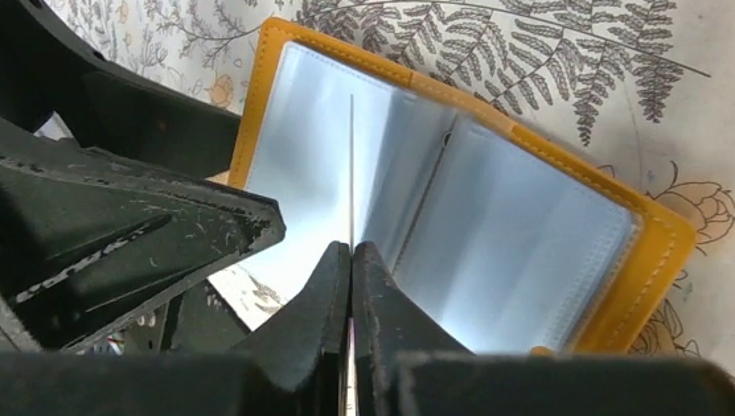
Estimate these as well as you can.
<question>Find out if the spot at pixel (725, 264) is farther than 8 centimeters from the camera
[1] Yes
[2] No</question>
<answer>[1] Yes</answer>
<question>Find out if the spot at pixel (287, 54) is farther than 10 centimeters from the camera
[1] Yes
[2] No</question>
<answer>[1] Yes</answer>
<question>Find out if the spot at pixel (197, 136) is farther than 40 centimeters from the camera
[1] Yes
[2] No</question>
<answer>[2] No</answer>
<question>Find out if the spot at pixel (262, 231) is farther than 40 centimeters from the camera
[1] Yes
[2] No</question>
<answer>[2] No</answer>
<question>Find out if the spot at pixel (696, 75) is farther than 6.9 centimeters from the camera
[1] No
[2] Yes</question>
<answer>[2] Yes</answer>
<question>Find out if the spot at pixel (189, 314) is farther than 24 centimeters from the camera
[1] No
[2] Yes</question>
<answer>[2] Yes</answer>
